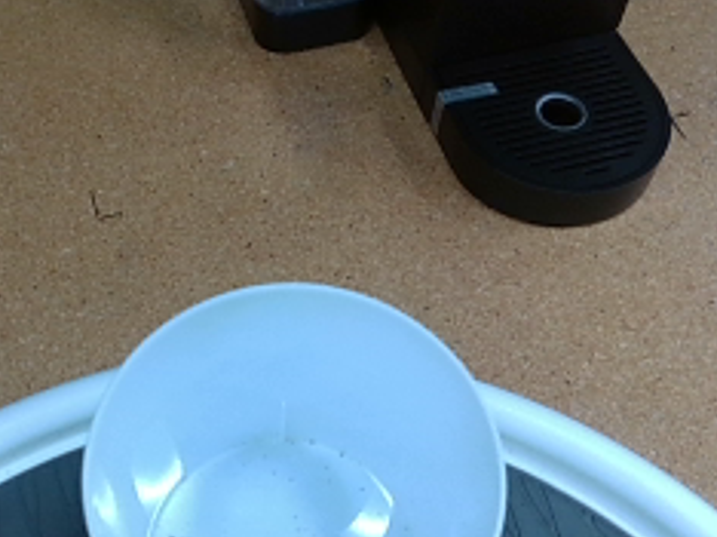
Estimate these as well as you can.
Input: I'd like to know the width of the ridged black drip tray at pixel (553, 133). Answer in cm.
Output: 11.8 centimetres.
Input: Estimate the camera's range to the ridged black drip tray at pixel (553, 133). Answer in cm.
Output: 50.9 centimetres.
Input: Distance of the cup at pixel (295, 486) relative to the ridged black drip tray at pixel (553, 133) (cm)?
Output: 34.9 centimetres.
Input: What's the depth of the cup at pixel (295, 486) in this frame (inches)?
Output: 9.0 inches.
